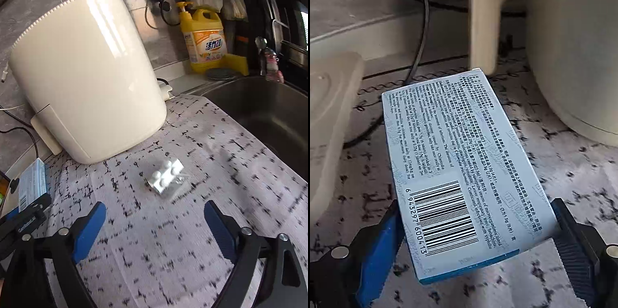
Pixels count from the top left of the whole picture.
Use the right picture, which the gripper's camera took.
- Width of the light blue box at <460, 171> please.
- 62 millimeters
